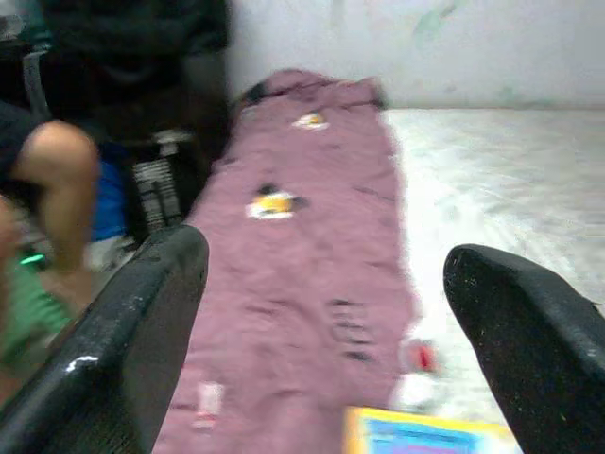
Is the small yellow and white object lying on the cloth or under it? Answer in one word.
On
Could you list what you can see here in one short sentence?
I can see a long mauve cloth with small blurry items on it, a yellow and blue flat object, a small red and white object, a pale wall and floor, part of a person's bare leg, and two dark gripper fingers.
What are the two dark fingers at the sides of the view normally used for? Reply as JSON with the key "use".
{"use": "gripping and picking up objects"}
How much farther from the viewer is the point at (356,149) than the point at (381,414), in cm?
56.3 cm more distance.
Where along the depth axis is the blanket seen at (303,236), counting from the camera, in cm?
Approximately 65.3 cm.
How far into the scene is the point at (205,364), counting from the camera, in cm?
Close to 42.2 cm.
